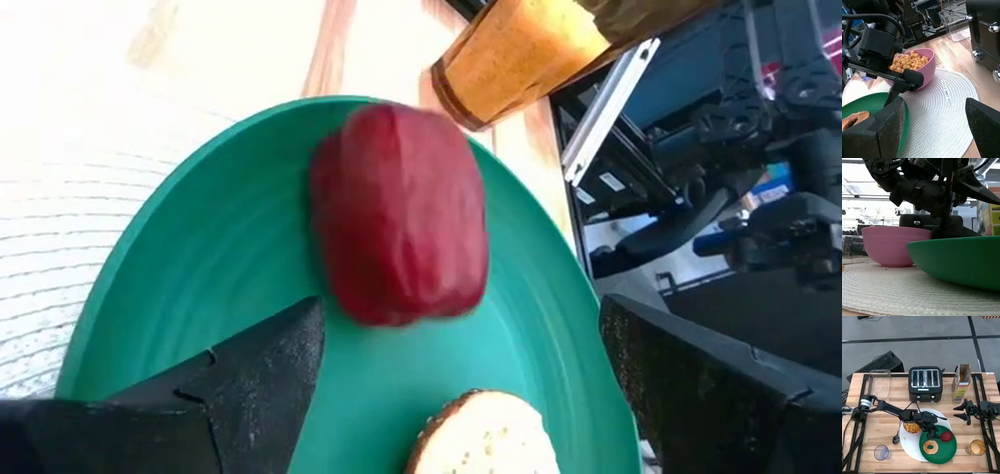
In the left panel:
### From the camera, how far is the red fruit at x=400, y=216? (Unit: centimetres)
13.3 centimetres

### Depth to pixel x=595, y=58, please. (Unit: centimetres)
26.1 centimetres

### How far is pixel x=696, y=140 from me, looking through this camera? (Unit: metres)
0.549 metres

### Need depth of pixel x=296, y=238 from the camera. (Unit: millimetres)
166 millimetres

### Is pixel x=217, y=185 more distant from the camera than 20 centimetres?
no

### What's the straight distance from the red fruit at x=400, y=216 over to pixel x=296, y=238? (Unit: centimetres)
5.4 centimetres

